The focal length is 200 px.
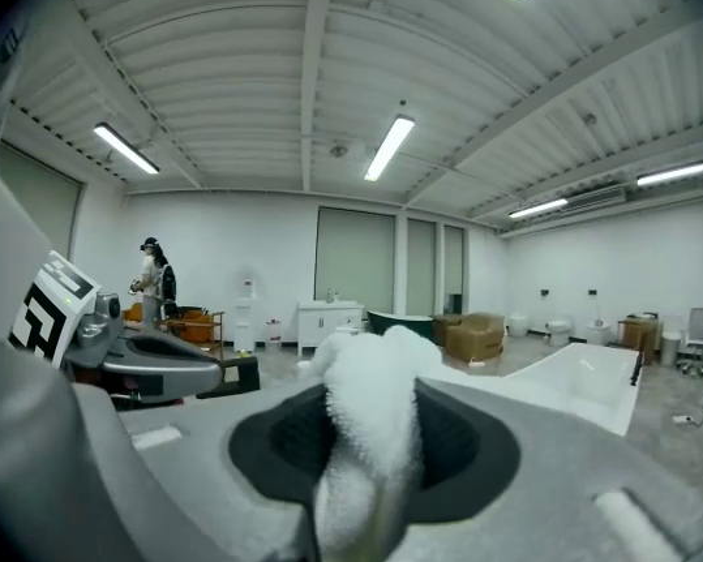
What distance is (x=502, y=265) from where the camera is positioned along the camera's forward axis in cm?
437.4

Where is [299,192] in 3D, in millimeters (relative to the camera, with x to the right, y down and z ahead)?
(-924, -1529, 3246)

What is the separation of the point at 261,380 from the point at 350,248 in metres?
2.630

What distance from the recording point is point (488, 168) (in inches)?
91.92

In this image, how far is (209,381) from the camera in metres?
0.142

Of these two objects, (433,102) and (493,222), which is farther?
(493,222)

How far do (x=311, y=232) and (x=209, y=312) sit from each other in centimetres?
225.2

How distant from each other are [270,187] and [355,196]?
4.904ft

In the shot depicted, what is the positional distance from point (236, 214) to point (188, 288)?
60.67 inches

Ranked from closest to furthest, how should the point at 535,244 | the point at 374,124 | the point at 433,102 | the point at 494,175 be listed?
1. the point at 433,102
2. the point at 374,124
3. the point at 494,175
4. the point at 535,244

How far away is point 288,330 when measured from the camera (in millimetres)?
3331

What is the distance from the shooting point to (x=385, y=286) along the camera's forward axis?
3903mm

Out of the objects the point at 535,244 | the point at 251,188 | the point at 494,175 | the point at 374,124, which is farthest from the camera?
the point at 535,244

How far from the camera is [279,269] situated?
3338 millimetres

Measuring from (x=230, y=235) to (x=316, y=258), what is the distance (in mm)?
1577

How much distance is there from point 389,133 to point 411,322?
107.41 inches

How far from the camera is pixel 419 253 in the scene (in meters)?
4.089

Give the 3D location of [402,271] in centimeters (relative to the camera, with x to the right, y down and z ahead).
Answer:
(100.9, -18.2, 383.8)

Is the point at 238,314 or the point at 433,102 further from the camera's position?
the point at 238,314

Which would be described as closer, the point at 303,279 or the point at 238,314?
the point at 238,314

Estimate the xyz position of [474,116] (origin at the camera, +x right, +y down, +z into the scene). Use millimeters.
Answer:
(1246, -1750, 1479)

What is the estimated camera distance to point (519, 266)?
13.183ft

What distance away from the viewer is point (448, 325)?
318.4cm
